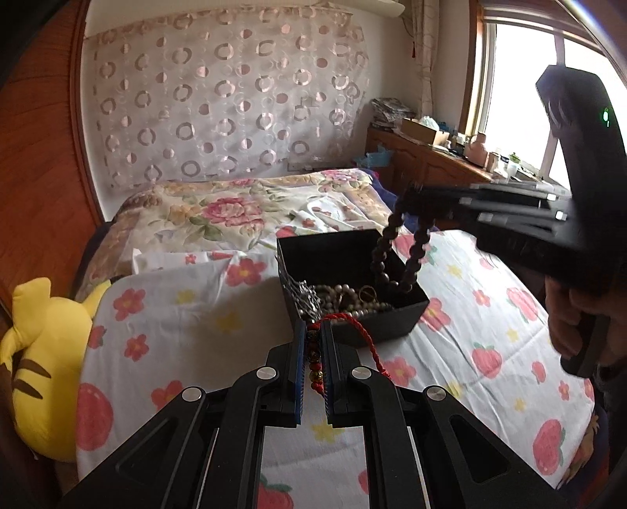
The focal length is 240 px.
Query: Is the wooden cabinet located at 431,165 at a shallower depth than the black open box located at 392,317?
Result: no
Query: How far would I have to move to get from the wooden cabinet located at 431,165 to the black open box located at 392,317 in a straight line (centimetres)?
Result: 163.9 cm
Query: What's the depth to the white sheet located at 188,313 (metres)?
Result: 0.249 m
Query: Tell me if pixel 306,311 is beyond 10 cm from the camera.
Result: yes
